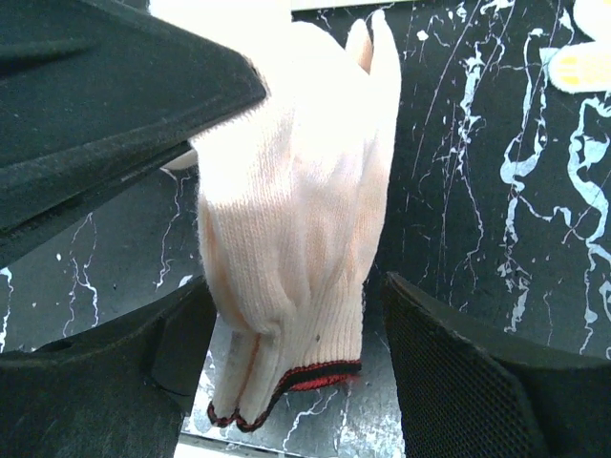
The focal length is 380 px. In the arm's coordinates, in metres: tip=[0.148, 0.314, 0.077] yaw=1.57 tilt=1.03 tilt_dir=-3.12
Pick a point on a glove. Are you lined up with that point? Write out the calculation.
Glove: at (296, 169)
Spot straight below the gripper: (299, 282)
Offset right in the image: about 0.002 m
Offset up in the image: about 0.029 m
Image right, in the arm's axes = (cos(yaw), sin(yaw)) = (cos(1.57), sin(1.57)) = (0.001, 1.000)
Image up, in the arm's axes = (-sin(yaw), cos(yaw)) = (-1.000, 0.001)
Move = offset right * image right + offset up * image up = 0.002 * (0.001, 1.000) + 0.029 * (-1.000, 0.001) = (-0.029, 0.002) m
New position = tip + move = (0.148, 0.314) + (-0.029, 0.002) = (0.119, 0.316) m
Length of the move = sqrt((-0.029)^2 + 0.002^2) = 0.029 m
Lined up (within 0.02 m)? 0.029 >= 0.02, so no
